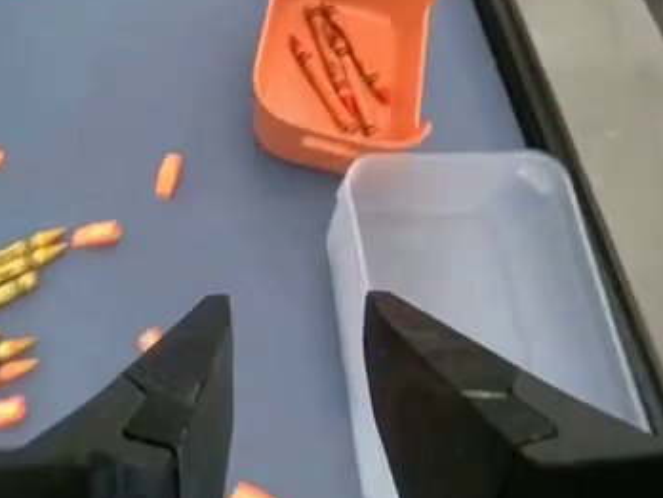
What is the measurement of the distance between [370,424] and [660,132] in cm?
162.5

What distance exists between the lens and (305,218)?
1.236 feet

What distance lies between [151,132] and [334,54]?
5.40 inches

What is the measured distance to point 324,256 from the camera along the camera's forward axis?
1.219ft

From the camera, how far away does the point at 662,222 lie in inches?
61.73

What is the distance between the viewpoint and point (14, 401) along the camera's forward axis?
0.947 feet

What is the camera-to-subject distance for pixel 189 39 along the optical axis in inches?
15.76

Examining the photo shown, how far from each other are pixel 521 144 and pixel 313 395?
0.746 feet

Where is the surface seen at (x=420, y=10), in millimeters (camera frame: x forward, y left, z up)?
(417, -57, 157)

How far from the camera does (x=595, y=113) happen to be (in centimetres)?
164.8

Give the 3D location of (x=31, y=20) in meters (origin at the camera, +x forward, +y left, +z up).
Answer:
(0.373, 0.194, 0.148)

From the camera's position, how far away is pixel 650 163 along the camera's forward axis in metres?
1.629

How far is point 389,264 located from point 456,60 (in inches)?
6.81

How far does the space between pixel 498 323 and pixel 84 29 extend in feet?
1.037

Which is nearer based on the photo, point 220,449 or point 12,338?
point 220,449

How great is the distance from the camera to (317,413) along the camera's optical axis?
0.338 meters

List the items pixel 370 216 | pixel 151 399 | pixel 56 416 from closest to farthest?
pixel 151 399, pixel 56 416, pixel 370 216

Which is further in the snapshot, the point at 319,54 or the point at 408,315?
the point at 319,54

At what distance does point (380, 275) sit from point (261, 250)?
0.071 m

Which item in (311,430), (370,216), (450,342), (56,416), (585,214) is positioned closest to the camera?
(450,342)

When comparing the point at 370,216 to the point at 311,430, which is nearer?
the point at 311,430

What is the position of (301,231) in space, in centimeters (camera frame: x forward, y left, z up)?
(37.3, 1.9, 1.0)

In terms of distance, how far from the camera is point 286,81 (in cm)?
40.8
